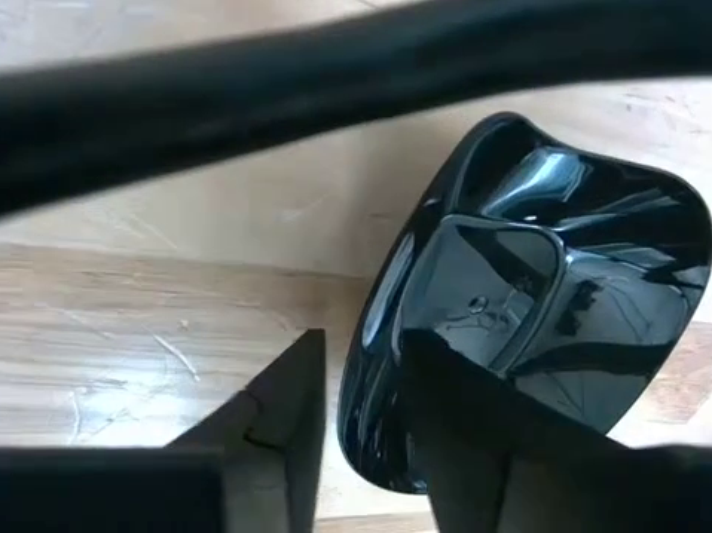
**Camera distance of the black dish seen at (535, 325)? In mm, please. Just the number.**
106

**Let me know the depth of pixel (659, 299). In mm, please. Just the number.**
110

**what is the distance from camera to pixel (213, 128) minus the distance to pixel (518, 437)
In mm, please. Just the number.**
22

**Which one's nearer, pixel (523, 302) or pixel (138, 131)?**
pixel (138, 131)

